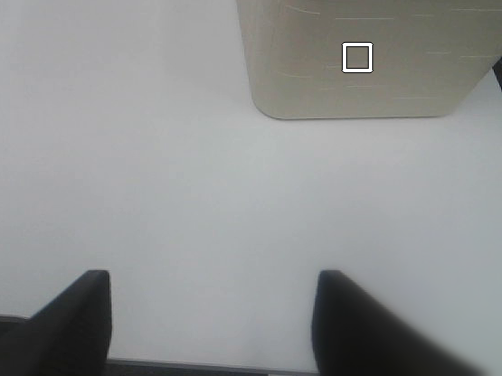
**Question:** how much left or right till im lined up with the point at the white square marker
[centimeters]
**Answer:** It's 12.7 centimeters to the right.

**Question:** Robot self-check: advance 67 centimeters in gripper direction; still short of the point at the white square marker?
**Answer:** no

